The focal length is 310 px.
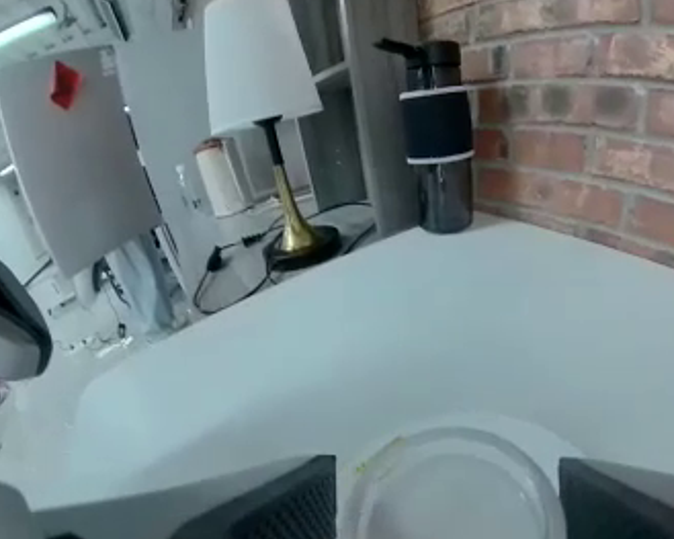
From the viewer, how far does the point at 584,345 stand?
0.175m

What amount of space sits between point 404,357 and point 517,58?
1.295ft

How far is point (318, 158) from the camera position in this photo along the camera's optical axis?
698 millimetres

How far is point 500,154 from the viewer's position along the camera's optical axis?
0.400 meters

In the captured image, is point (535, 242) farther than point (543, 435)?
Yes

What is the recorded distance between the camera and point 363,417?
0.609 ft

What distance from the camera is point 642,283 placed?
21.0cm

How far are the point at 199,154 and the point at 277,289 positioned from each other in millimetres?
717

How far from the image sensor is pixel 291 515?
0.067 metres

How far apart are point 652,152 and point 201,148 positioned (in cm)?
101.8

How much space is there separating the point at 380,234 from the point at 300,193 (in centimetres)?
48.2

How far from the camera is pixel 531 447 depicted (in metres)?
0.120

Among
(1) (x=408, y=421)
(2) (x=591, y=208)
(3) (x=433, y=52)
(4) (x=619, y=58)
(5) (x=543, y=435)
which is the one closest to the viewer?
(5) (x=543, y=435)

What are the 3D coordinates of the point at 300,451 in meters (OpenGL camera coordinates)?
(-0.028, -0.109, -0.176)

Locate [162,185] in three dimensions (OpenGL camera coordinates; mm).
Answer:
(-800, 385, -1427)

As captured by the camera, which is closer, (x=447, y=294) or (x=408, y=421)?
(x=408, y=421)

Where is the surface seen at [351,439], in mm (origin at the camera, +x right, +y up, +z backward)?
(4, -102, -173)

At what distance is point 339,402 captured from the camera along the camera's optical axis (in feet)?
0.667

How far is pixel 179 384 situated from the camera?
0.276 m

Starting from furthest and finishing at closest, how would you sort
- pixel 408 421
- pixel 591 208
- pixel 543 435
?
1. pixel 591 208
2. pixel 408 421
3. pixel 543 435

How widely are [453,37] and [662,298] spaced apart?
453mm

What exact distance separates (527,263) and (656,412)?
0.214 m
